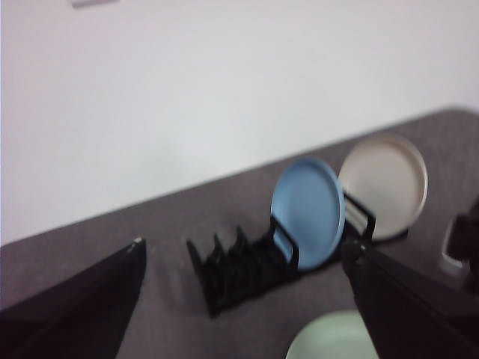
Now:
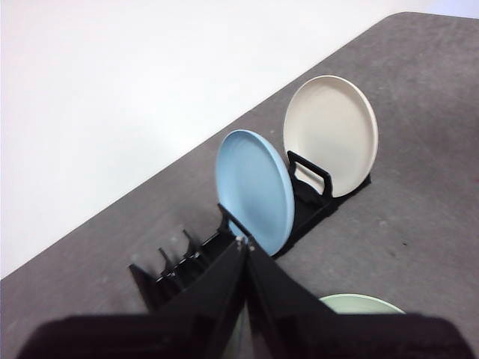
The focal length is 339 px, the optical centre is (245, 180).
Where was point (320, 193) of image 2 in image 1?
[360, 232]
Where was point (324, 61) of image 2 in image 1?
[383, 128]
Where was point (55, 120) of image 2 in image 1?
[155, 110]
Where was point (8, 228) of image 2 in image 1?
[83, 185]
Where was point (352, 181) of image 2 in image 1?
[391, 230]
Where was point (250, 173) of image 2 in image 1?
[307, 196]
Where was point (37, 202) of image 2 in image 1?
[114, 171]
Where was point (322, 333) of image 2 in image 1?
on the gripper
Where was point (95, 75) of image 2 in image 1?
[198, 84]
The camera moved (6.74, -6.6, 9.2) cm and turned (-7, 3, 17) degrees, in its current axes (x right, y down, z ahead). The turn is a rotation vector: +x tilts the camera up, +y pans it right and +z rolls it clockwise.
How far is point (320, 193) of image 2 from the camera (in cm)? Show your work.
In image 1: (360, 232)
Lens distortion: small
With the camera's turn undone = (360, 232) rotated by (7, -3, -17) degrees = (344, 158)
Shift in y = 158 - 193 = -35 px
Pixels from centre = 158 - 180 = -22 px
Depth = (focal length * move down - pixels from centre * move ahead) / shift = (339 * (-6.6) - (-22) * 9.2) / (-35) = (-2237.4 - (-202.4)) / (-35) = -2035 / (-35) = 58.1 cm
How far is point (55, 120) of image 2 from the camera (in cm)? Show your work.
In image 1: (155, 110)
Lens distortion: small
With the camera's turn undone = (155, 110) rotated by (7, -3, -17) degrees = (109, 98)
Shift in x = 109 - 55 = 54 px
Pixels from centre = 109 - 245 = -136 px
Depth = (focal length * move right - pixels from centre * move ahead) / shift = (339 * 6.74 - (-136) * 9.2) / 54 = (2284.86 - (-1251.2)) / 54 = 3536.06 / 54 = 65.5 cm
